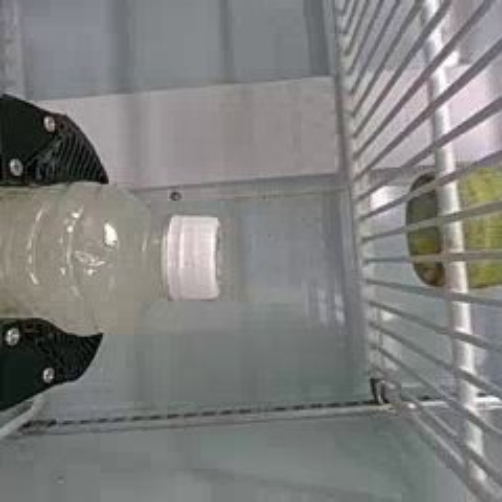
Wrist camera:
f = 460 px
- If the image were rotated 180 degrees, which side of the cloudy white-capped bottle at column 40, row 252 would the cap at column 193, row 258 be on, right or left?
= left
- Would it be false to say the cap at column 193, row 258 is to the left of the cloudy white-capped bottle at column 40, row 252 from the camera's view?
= yes
